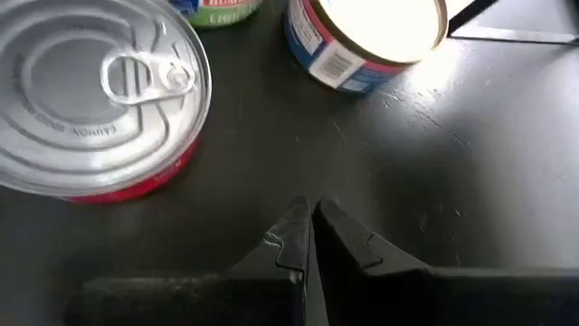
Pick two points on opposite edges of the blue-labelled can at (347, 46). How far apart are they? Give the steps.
True span ~ 7.8 cm
Edge pixels: (289, 46), (435, 46)
Span in pixels = 435 - 289 = 146 px
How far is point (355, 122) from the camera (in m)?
0.18
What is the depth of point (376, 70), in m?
0.15
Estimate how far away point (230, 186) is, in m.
0.14
